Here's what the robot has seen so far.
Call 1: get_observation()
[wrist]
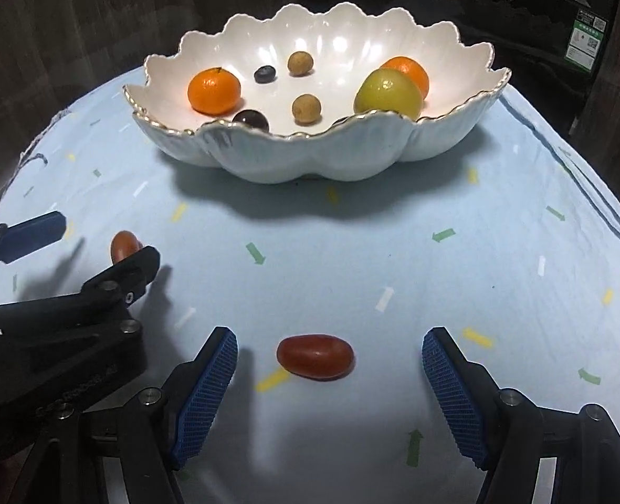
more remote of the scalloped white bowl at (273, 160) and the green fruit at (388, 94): green fruit
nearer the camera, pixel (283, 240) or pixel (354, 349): pixel (354, 349)
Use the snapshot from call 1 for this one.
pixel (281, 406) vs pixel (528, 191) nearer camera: pixel (281, 406)
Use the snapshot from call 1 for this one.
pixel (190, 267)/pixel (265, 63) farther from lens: pixel (265, 63)
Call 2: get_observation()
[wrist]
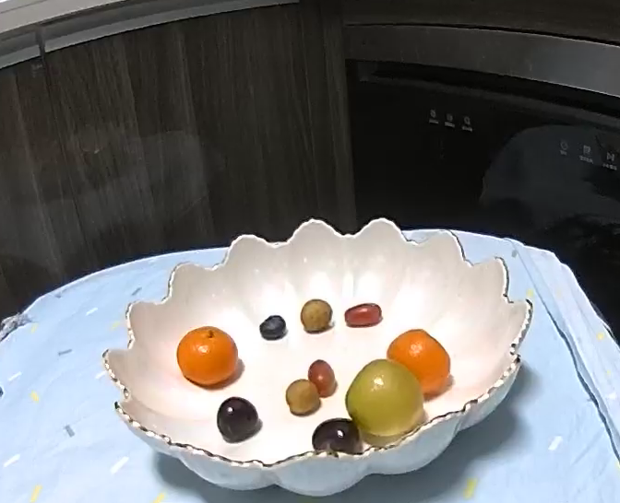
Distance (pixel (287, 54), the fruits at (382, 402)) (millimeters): 605
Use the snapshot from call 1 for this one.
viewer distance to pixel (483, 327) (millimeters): 133
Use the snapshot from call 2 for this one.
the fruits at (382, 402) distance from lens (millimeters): 323
